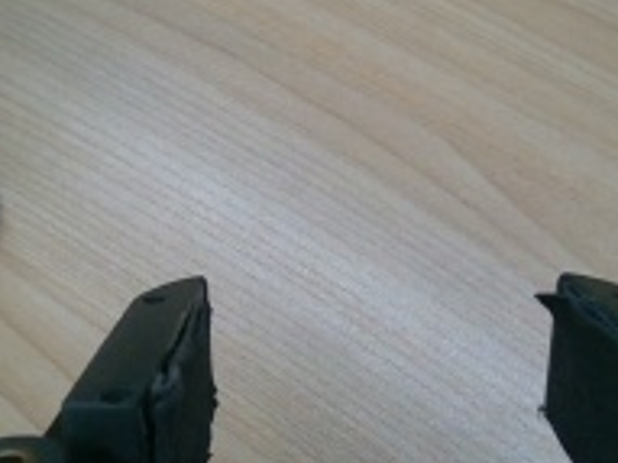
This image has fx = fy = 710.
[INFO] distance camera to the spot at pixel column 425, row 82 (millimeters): 204
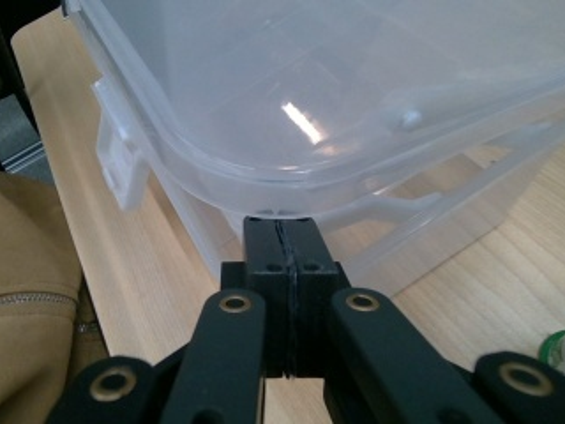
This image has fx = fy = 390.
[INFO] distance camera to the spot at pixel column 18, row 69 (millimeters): 455
